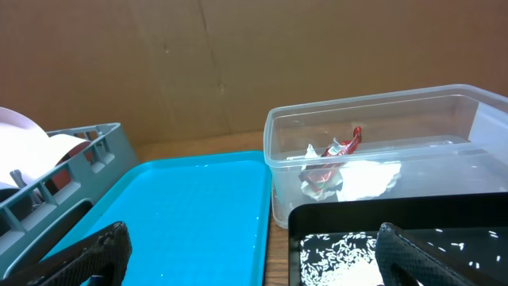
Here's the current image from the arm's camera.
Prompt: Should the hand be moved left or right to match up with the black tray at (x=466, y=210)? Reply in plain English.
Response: Relative to my fingers, the black tray at (x=466, y=210) is on my right.

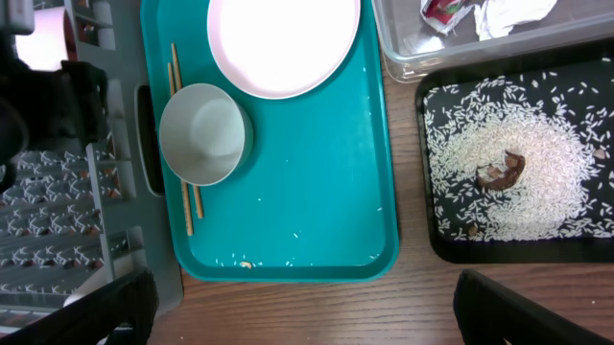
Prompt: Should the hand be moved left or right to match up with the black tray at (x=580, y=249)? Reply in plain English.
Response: Relative to my fingers, the black tray at (x=580, y=249) is on my right.

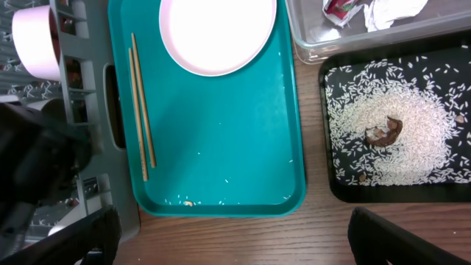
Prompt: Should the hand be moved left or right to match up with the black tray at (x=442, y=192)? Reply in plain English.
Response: Relative to my fingers, the black tray at (x=442, y=192) is on my right.

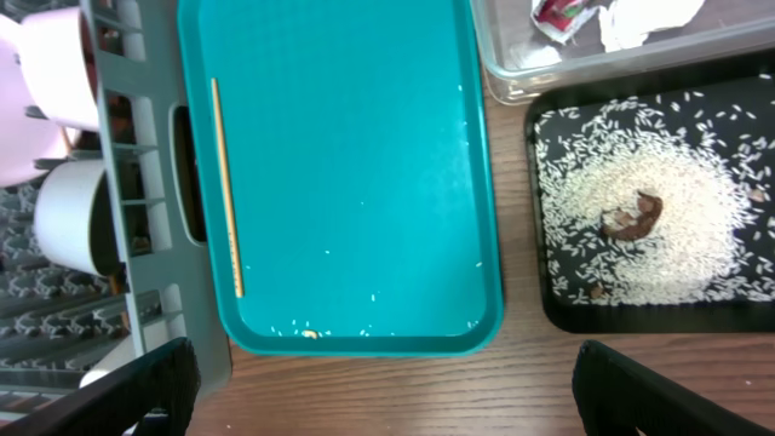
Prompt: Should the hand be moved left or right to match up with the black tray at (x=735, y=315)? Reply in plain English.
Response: Relative to my fingers, the black tray at (x=735, y=315) is on my right.

